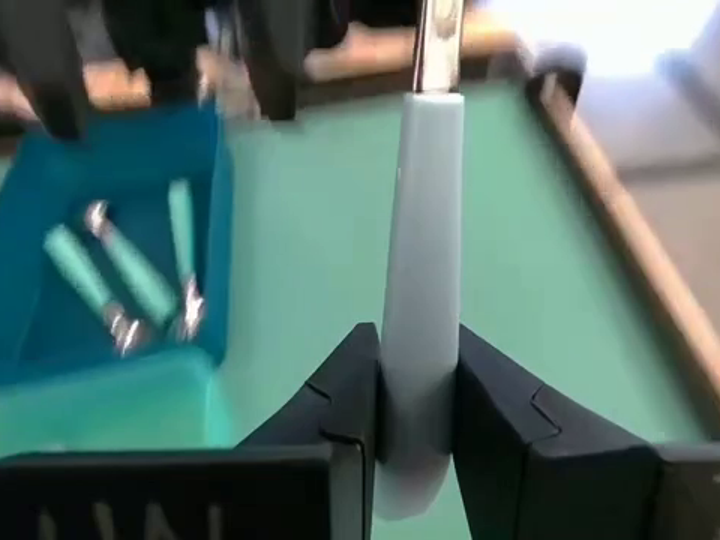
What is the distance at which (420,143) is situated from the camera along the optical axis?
0.081 metres

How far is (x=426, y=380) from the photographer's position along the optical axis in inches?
3.21

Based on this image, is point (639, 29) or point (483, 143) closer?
point (483, 143)

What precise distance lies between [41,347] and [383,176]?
332 millimetres

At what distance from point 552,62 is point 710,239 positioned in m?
1.206

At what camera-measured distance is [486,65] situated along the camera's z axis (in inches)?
21.89

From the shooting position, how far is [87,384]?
1.077ft

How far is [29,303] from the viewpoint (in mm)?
411

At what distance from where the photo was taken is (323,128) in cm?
54.3

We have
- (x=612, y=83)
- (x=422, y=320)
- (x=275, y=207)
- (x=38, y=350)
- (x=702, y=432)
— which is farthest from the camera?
(x=612, y=83)

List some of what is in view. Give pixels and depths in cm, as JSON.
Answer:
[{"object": "teal-handled spoon", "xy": [138, 276], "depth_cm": 42.5}]

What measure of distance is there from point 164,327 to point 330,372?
35.5cm

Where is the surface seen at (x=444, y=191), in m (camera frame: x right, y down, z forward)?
(0.014, -0.013, 0.081)

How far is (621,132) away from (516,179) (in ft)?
5.005

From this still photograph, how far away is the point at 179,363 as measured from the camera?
1.090 ft

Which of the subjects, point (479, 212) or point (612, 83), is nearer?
point (479, 212)

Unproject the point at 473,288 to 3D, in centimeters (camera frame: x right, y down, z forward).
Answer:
(9.2, 1.5, 39.6)

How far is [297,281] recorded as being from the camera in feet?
1.374
